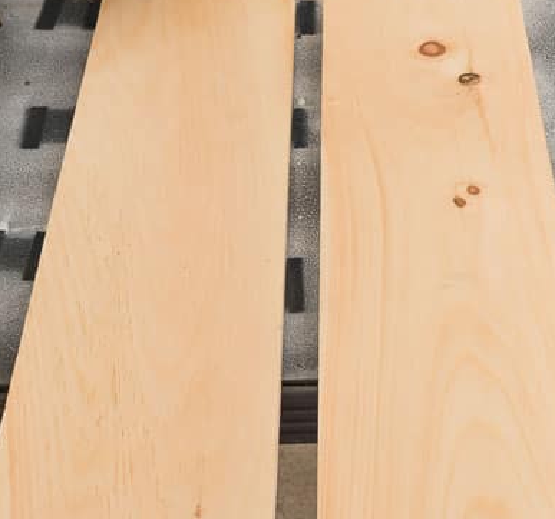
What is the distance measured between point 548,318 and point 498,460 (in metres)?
0.13

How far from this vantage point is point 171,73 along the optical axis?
113cm

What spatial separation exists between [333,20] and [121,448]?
520mm

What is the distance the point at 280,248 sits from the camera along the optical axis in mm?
944

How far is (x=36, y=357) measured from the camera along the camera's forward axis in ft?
2.95

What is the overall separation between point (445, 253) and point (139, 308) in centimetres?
24

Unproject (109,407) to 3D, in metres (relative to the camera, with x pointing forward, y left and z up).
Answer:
(0.85, 0.11, -0.10)

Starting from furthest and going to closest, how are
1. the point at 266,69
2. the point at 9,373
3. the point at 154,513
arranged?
the point at 266,69 > the point at 9,373 > the point at 154,513

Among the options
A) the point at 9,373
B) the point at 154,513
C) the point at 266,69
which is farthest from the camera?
the point at 266,69

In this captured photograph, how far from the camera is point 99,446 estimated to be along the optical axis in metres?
0.83

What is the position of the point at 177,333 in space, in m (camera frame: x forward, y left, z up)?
(0.89, 0.07, -0.05)

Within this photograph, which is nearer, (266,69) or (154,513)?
(154,513)

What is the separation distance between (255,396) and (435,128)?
324mm

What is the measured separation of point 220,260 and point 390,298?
0.45 feet

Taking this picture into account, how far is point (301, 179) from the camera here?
1.07 meters

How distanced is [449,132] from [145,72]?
0.96 feet

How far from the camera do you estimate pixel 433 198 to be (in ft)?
3.21

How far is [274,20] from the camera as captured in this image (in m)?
1.18

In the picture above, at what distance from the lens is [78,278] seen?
95 centimetres

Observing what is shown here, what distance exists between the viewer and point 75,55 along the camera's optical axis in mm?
1228

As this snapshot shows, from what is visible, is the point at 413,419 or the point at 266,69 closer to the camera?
the point at 413,419

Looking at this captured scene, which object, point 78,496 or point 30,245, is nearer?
point 78,496

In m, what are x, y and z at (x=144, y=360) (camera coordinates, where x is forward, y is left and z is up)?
(0.88, 0.09, -0.07)
